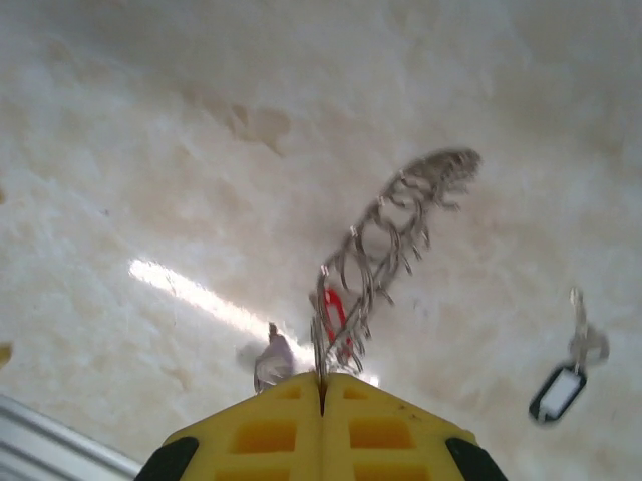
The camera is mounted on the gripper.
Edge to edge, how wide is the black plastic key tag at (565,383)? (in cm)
~2 cm
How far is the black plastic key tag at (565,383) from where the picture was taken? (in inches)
~10 in
